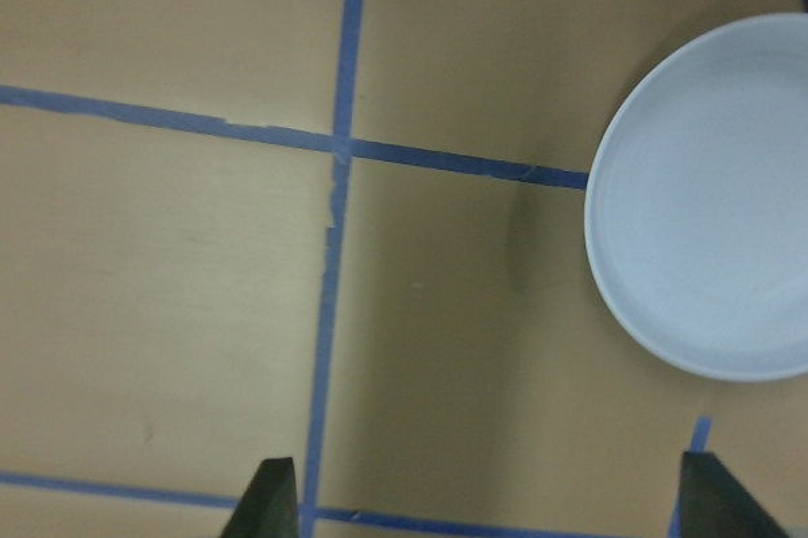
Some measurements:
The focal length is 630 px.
Euclidean distance to the plate located at (x=723, y=206) from fingertips	10.4 inches.
